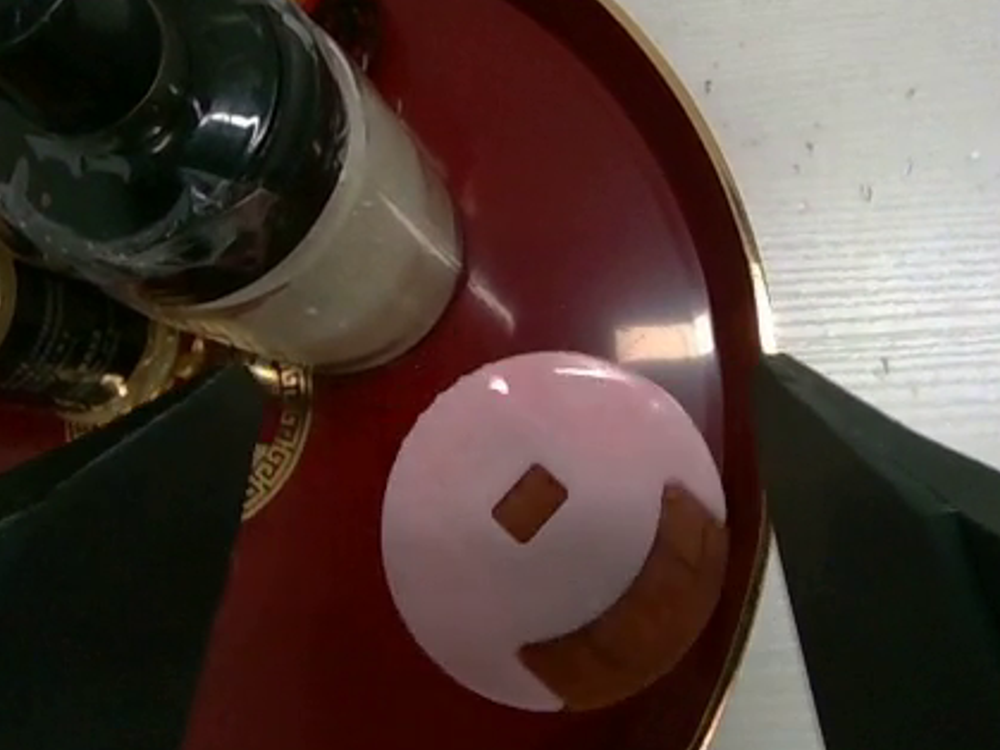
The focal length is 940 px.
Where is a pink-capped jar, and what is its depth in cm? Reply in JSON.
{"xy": [554, 531], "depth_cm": 21.5}
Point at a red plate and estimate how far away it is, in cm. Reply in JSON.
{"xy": [741, 275], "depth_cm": 21.9}
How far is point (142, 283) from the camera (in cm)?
15.0
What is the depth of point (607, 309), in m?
0.239
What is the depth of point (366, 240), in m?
0.181
